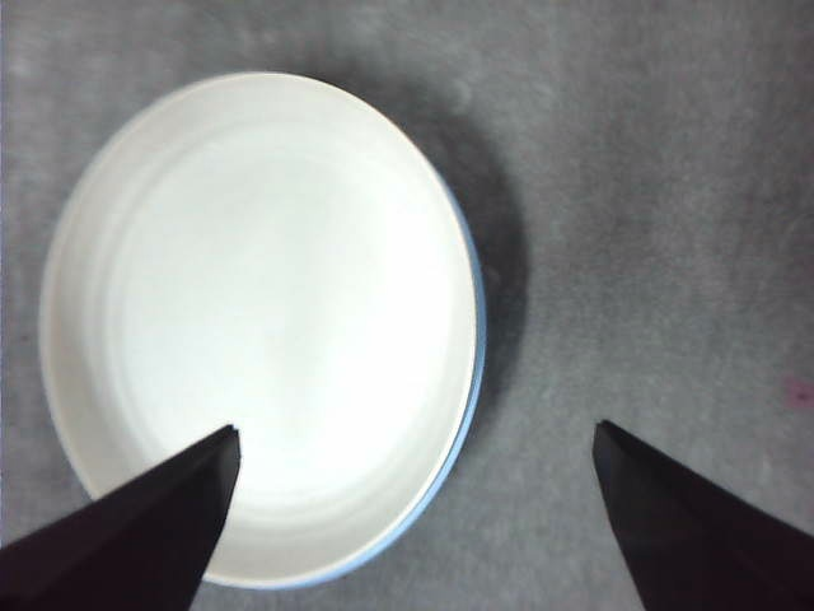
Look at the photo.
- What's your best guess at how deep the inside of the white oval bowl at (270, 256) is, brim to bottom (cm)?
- 2.9 centimeters
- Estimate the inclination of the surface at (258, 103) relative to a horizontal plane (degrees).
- 43°
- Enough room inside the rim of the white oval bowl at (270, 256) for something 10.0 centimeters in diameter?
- yes
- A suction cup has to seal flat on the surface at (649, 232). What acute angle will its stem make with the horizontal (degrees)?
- 90°
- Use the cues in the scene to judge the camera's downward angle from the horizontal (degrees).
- 67°
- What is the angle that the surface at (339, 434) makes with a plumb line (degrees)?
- 87°
